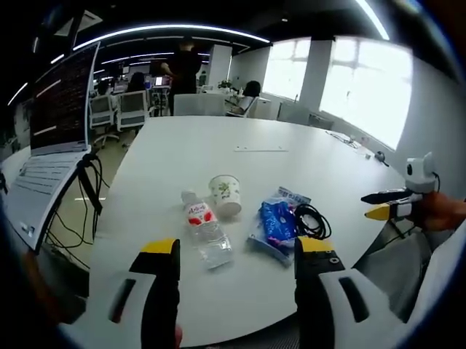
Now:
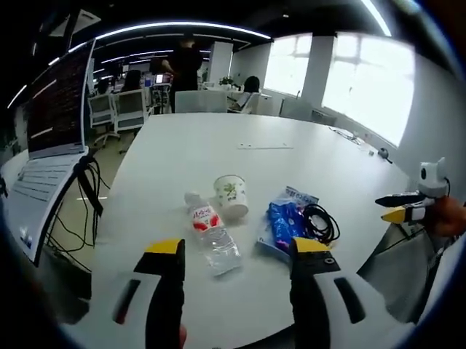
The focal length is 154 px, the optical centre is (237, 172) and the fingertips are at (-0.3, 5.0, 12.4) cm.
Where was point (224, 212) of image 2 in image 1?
[218, 210]
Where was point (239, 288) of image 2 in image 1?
[231, 281]
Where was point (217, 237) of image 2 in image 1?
[210, 231]
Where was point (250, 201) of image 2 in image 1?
[244, 199]
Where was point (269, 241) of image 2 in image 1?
[260, 237]
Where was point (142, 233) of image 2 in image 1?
[140, 231]
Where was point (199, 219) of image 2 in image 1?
[194, 214]
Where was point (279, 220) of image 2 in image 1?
[271, 218]
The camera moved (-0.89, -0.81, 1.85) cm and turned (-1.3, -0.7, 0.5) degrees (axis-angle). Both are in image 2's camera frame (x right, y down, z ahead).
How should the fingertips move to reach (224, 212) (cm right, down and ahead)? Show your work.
Same point in image 1: (218, 210)
Lens distortion: small
With the camera's turn undone = (218, 210) rotated by (1.3, 0.7, -0.5) degrees = (220, 206)
Parallax in y = 206 - 212 = -6 px, too small to triangulate
Depth ≈ 30.1 cm
Right of the camera ≈ -2.6 cm
Down from the camera ≈ 8.0 cm
From the fingertips = (right, down, depth) - fingertips = (-2.6, 8.0, 30.1) - (-0.3, 5.0, 12.4) = (-2.3, 3.0, 17.7) cm
Would closing now pinch that exact spot? no
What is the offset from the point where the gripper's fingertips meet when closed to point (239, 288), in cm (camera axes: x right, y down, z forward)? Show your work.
Same point in image 1: (231, 281)
Lens distortion: too large to triangulate
Depth ≈ 19.8 cm
Right of the camera ≈ 0.2 cm
Down from the camera ≈ 18.8 cm
From the fingertips = (right, down, depth) - fingertips = (0.2, 18.8, 19.8) - (-0.3, 5.0, 12.4) = (0.5, 13.8, 7.4) cm
Would closing now pinch that exact spot? no
